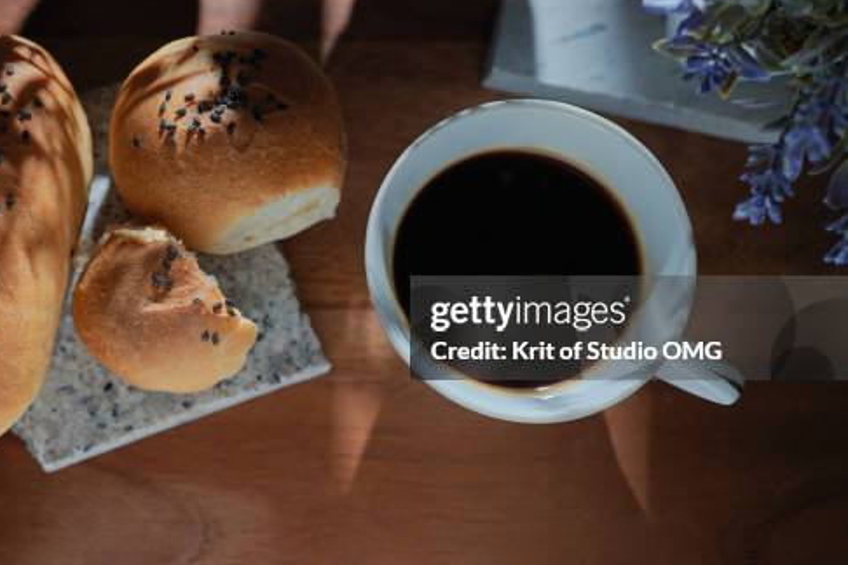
So how far away from us is the speckled stone coaster located at (131, 410) in this picture? [centimeters] -> 53.8 cm.
So how far away from us is the white ceramic coffee cup located at (639, 208) in this picture? [centimeters] -> 50.2 cm.
So how far away from us is the black coffee in cup located at (513, 231) in this picture? [centimeters] -> 51.0 cm.
Measure the width of the black coffee in cup located at (513, 231) from the image. [centimeters] -> 7.1 cm.
is the white ceramic coffee cup located at (639, 208) thinner than 20 cm across
Yes or no? -> Yes.
